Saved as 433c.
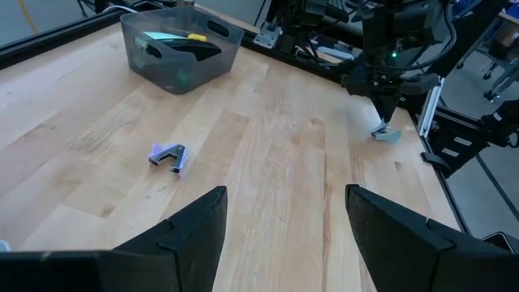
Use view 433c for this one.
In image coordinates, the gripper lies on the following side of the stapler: right.
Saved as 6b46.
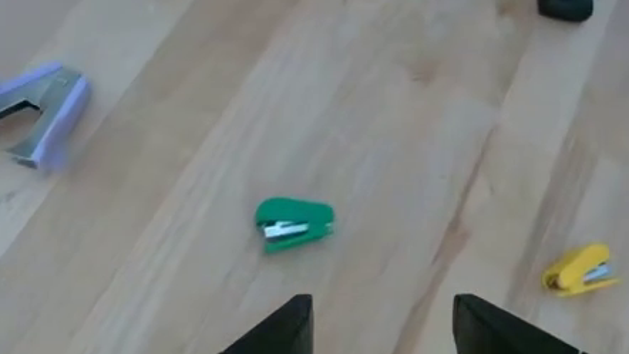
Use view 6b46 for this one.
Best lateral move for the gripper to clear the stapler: left.
